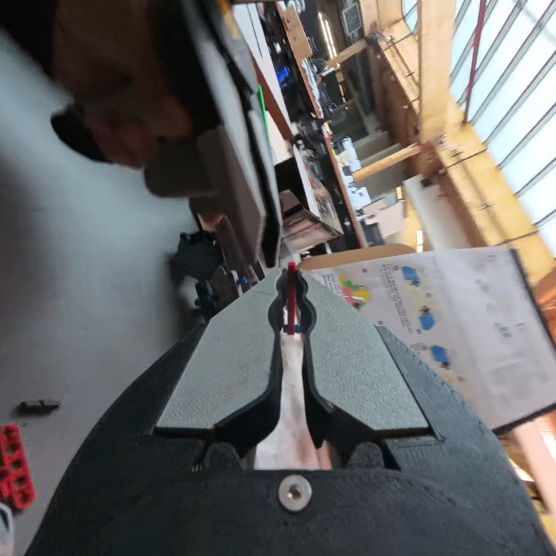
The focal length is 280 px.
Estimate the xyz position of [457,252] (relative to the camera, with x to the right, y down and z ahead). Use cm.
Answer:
(32.0, -4.2, 48.8)

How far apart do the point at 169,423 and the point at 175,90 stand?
0.14m

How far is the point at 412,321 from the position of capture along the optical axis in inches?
16.48

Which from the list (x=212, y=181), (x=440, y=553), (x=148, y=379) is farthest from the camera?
(x=212, y=181)

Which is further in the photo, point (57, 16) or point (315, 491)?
point (57, 16)

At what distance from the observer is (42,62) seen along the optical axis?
17.8 centimetres

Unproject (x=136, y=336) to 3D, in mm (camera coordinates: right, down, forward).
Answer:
(-110, 48, 226)

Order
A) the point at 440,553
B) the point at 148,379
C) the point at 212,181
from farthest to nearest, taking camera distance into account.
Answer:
the point at 212,181, the point at 148,379, the point at 440,553

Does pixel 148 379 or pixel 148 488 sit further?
pixel 148 379

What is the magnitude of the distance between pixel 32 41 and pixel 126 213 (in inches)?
4.72

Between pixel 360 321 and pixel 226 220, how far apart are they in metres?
0.20

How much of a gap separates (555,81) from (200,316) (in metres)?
6.49

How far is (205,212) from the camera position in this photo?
203 mm

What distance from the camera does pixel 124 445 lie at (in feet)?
0.20

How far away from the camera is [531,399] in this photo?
0.41m

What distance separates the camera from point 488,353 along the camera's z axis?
418mm

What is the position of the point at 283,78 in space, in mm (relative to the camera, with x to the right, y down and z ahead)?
(88, -2310, 3502)

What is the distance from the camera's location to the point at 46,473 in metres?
0.15

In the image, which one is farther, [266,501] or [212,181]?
[212,181]

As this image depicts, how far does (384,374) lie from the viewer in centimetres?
7.4

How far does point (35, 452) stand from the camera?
5.71 inches

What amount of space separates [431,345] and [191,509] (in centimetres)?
44.2

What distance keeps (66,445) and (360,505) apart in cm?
18.2
